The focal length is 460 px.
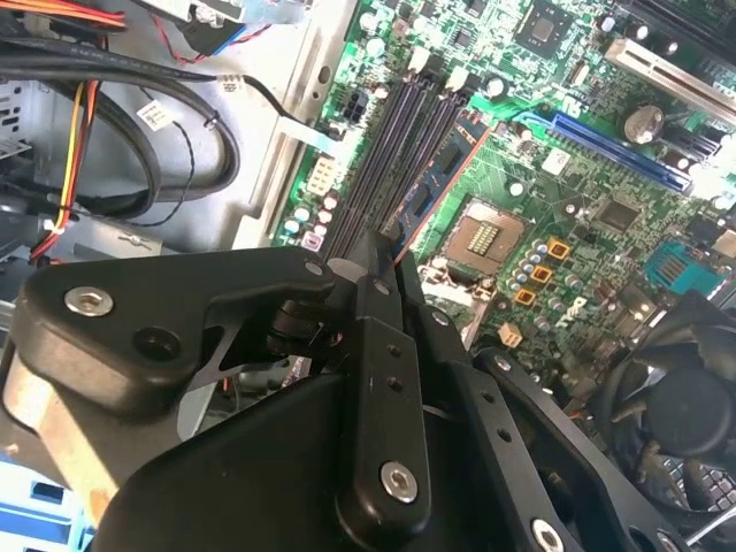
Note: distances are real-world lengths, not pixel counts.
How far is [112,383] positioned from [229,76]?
0.21 meters

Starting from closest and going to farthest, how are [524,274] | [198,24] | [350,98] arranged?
1. [198,24]
2. [350,98]
3. [524,274]

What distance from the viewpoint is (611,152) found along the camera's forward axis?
242mm

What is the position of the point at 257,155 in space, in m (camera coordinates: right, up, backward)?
(-0.065, 0.071, -0.268)

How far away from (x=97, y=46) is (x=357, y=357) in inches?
8.78

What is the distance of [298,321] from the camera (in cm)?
10.7

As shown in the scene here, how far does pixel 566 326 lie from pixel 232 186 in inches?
9.39

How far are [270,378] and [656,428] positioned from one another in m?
0.25

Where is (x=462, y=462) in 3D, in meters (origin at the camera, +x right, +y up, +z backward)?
(0.016, -0.032, -0.078)

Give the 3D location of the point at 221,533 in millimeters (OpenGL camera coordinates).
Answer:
(-17, -30, -53)

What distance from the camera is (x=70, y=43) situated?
211 mm

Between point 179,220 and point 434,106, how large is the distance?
17.0 cm

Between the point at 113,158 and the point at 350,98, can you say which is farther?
the point at 113,158

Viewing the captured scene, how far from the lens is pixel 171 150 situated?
10.45 inches

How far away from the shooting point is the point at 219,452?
0.06m

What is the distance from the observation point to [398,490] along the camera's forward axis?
0.202 feet

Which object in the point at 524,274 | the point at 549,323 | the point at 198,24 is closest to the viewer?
the point at 198,24

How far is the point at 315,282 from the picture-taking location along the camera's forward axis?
0.351 feet

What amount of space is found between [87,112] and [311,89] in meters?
0.11

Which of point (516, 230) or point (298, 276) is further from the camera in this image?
point (516, 230)

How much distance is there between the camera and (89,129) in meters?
0.21

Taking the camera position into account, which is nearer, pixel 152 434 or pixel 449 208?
pixel 152 434

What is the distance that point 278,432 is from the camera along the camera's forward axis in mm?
70
